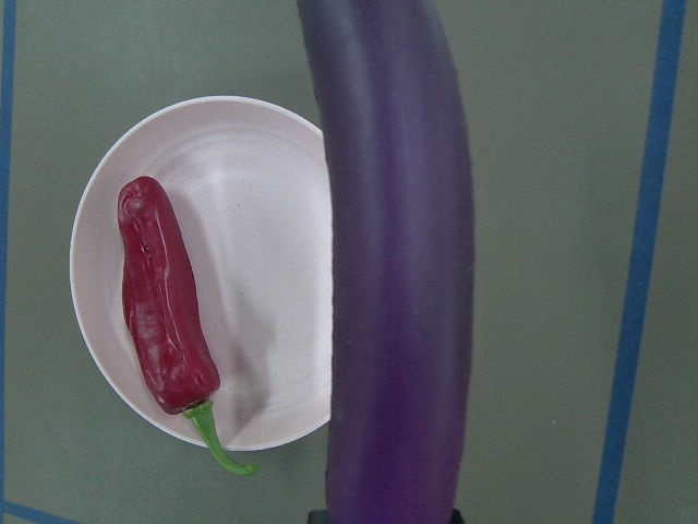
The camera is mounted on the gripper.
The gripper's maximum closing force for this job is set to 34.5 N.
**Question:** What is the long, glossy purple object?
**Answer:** Eggplant

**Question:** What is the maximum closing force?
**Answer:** 34.5 N

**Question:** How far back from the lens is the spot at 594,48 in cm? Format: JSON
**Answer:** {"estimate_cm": 25.7}

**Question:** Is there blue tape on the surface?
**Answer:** Yes, there are strips of blue tape on the surface.

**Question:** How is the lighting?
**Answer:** Dim and fairly even

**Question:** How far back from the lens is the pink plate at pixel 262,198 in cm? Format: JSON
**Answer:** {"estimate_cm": 30.3}

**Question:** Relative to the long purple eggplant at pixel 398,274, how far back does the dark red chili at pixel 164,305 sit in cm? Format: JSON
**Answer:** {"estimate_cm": 22.1}

